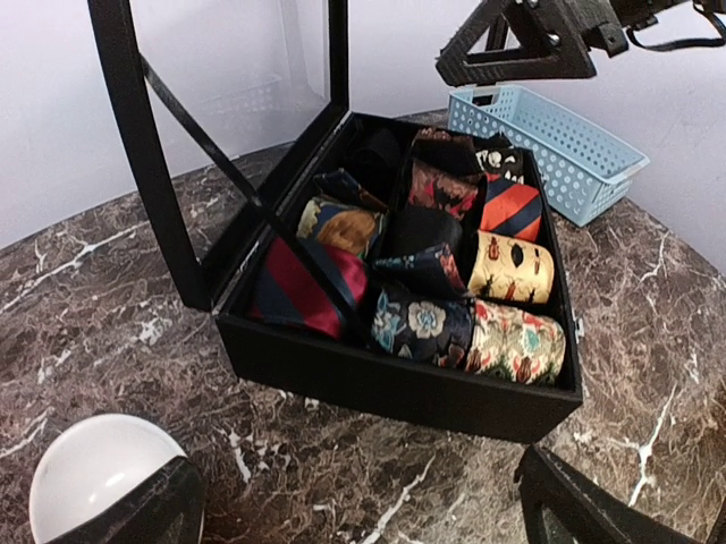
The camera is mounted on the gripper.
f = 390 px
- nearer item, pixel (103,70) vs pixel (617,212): pixel (103,70)
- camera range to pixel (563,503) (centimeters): 6.8
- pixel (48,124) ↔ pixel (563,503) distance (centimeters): 55.5
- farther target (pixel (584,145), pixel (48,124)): pixel (584,145)
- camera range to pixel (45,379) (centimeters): 26.2
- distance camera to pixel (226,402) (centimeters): 27.4
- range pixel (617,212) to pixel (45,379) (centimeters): 75.2
